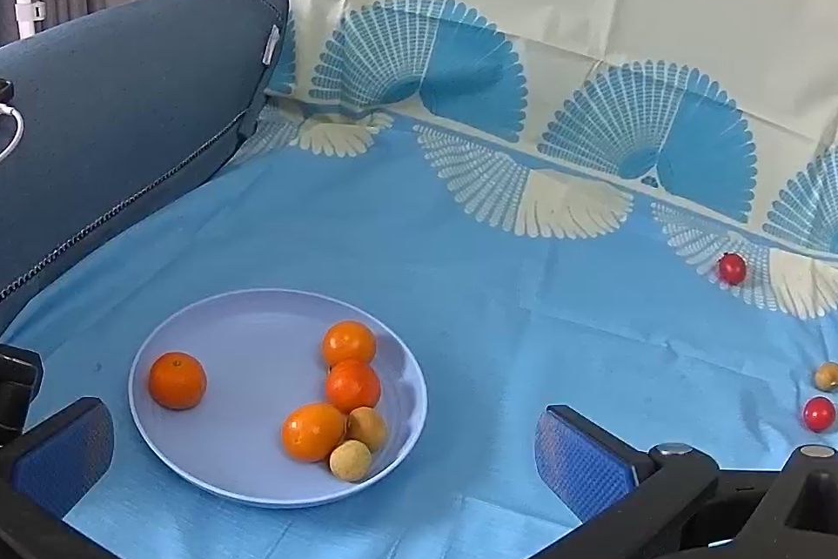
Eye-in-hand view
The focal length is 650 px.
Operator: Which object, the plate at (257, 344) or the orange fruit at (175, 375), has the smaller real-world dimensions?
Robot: The orange fruit
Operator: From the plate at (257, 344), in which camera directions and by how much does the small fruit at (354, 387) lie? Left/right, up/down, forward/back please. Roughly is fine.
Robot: Right 7 centimeters / down 2 centimeters / back 6 centimeters
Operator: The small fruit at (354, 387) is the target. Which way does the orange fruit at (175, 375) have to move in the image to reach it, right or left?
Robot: Right
